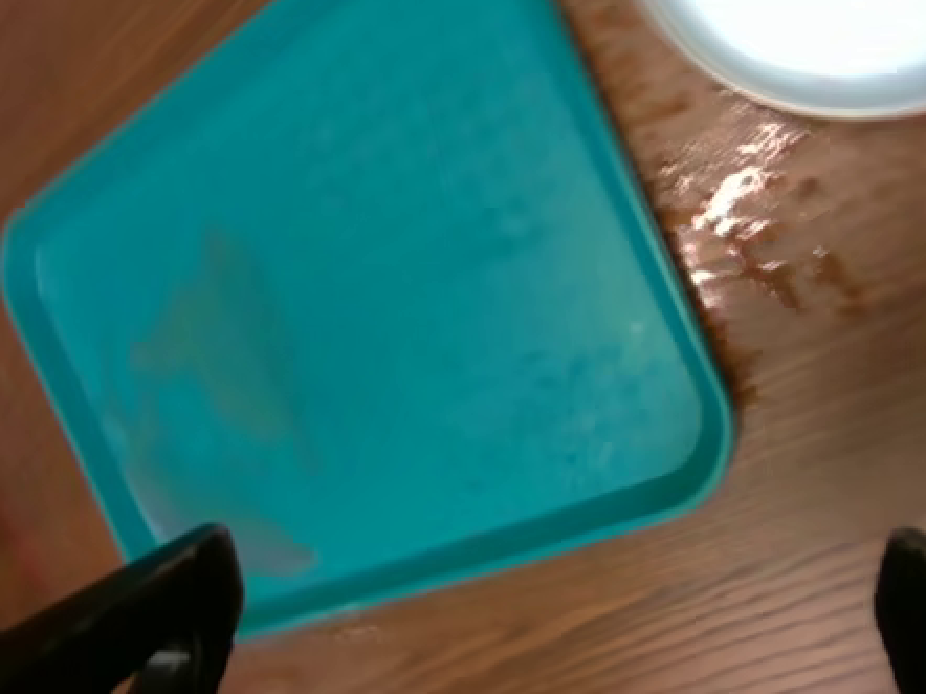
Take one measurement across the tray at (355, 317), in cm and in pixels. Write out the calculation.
Actual size ≈ 30.7 cm
Edges: (228, 40), (471, 575)
Apparent size = √((471 − 228)² + (575 − 40)²) = 588 px
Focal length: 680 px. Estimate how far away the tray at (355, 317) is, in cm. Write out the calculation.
Distance from the camera = focal length × actual size / apparent size = 680 × 30.7 / 588 = 35.5 cm
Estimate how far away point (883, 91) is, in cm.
25.6
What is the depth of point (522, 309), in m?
0.329
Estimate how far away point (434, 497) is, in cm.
36.8
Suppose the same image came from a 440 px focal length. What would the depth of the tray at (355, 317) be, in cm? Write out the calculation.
Distance from the camera = focal length × actual size / apparent size = 440 × 30.7 / 588 = 23.0 cm
